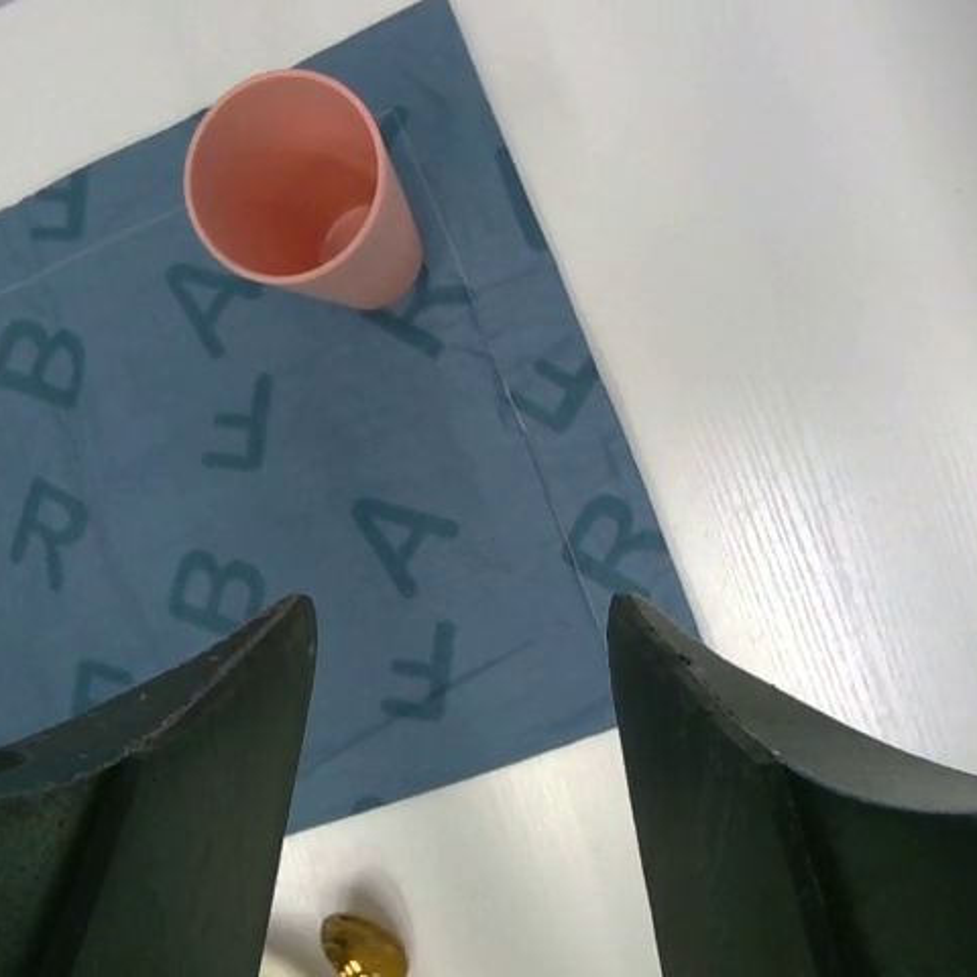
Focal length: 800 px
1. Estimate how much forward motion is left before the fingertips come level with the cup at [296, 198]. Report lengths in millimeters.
300 mm more.
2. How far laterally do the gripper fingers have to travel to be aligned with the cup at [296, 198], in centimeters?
8.9 cm to the left to line up with the cup at [296, 198].
